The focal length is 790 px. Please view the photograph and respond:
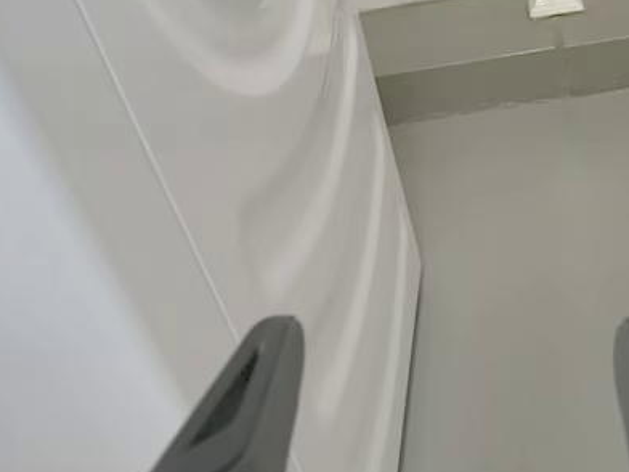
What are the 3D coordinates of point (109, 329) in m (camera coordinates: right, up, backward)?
(-0.072, -0.034, -0.290)

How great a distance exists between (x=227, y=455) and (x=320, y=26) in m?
0.506

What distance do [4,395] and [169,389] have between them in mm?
66

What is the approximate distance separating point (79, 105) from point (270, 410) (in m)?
0.202

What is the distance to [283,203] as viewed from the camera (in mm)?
439

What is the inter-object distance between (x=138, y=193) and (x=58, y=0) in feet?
0.225

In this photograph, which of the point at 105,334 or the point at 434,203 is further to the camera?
the point at 434,203

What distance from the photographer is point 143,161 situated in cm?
30.4

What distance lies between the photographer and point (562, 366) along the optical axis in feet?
2.185

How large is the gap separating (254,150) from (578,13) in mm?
858

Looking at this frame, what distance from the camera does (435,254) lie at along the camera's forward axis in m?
0.854

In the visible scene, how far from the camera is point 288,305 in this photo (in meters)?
0.425

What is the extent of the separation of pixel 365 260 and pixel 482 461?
0.615ft

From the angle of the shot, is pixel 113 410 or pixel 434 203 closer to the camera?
pixel 113 410

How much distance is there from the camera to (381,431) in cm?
58.4

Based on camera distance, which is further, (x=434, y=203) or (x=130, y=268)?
(x=434, y=203)

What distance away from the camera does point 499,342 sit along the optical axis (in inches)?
28.18

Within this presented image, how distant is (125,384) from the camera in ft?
1.005

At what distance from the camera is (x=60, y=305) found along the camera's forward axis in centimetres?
28.6

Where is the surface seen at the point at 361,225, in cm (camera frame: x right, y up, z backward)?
(3.5, 0.7, -60.6)

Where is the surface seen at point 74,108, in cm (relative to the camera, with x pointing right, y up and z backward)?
(-7.6, 4.0, -26.8)
